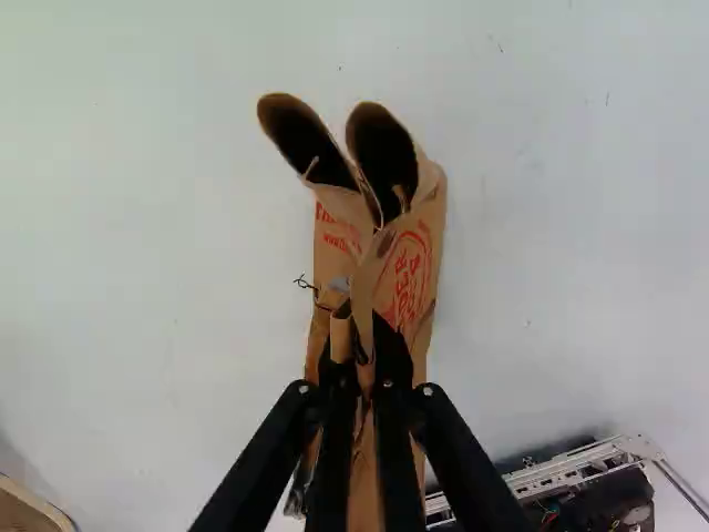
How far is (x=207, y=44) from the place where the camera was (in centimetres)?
34.0

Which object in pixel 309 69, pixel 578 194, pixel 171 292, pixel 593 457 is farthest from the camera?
pixel 593 457

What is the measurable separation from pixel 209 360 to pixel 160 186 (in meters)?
0.324

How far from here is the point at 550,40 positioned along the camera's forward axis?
1.104 feet

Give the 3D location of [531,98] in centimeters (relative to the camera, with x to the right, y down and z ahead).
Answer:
(23.1, -24.8, 36.0)

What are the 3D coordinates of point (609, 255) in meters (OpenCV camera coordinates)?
(0.413, -0.037, 0.437)

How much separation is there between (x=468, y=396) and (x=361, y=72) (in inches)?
23.35

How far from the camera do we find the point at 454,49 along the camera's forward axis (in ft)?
1.122

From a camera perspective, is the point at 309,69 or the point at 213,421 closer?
the point at 309,69

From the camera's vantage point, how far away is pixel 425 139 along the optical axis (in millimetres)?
379

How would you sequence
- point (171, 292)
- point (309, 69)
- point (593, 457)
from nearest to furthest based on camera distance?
point (309, 69), point (171, 292), point (593, 457)

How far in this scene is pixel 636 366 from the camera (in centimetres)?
51.5

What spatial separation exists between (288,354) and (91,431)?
54.3 cm

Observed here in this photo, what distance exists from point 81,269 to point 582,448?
104.0 cm

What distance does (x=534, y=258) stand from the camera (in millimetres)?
440

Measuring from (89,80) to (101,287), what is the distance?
32.6cm

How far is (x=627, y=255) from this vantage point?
437 millimetres

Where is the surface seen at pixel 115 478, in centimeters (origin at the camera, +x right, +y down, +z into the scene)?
(-64.0, 51.8, 65.5)

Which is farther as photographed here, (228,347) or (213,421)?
(213,421)

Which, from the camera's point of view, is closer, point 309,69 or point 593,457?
point 309,69

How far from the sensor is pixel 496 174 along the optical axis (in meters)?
0.395

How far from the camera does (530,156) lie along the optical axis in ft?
1.268

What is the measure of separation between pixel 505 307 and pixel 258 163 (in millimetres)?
472
